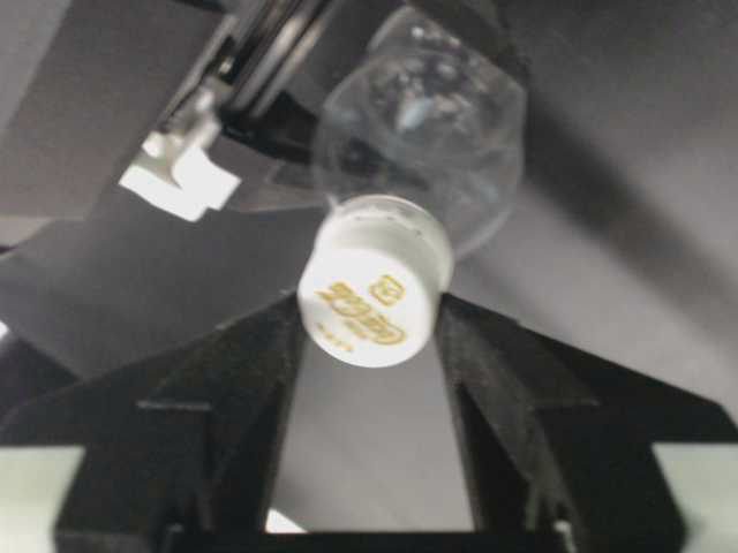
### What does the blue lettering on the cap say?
The lettering on the cap is gold rather than blue, and it reads Coca-Cola.

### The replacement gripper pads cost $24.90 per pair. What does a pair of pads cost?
$24.90

### The spot at x=512, y=260 is further than the cap near x=376, y=280 by how much?
8.3 in

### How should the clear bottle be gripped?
Gently, so it isn't crushed.

### How much farther from the camera is the spot at x=105, y=216 than the spot at x=253, y=32?
6.9 in

### Estimate depth: the spot at x=408, y=136.
8.2 in

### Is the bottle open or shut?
The bottle is shut, with its cap on.

### please estimate depth for the spot at x=391, y=298
6.1 in

